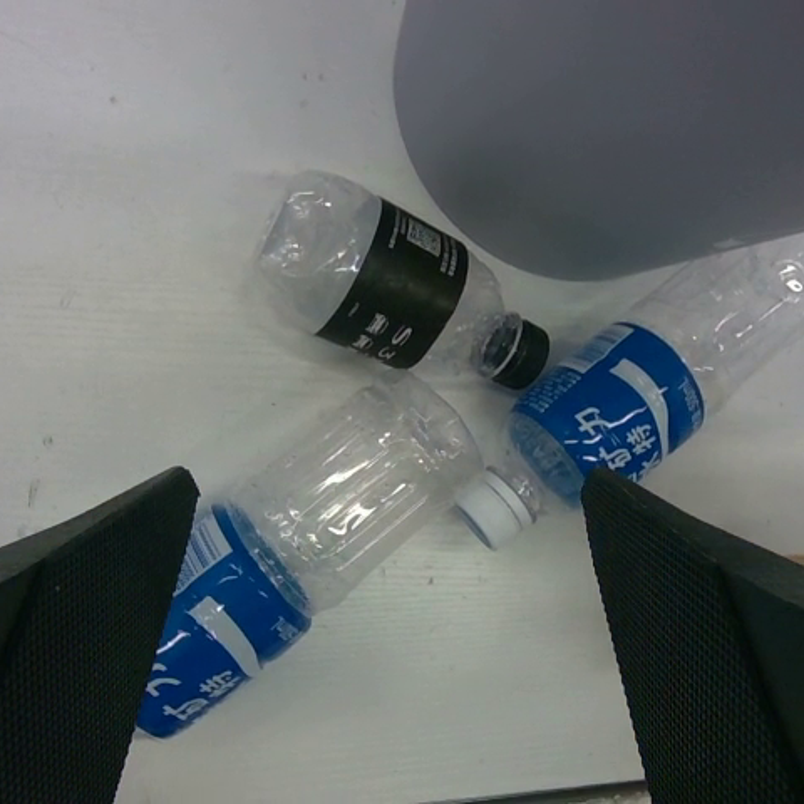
How far ahead along the tool axis is the dark-labelled bottle @ (397, 295) from the TCP? Roughly is fine. -> 5 inches
Gripper pointing at the dark-labelled bottle @ (397, 295) with under 0.6 inches of offset from its axis? (Y/N) -> N
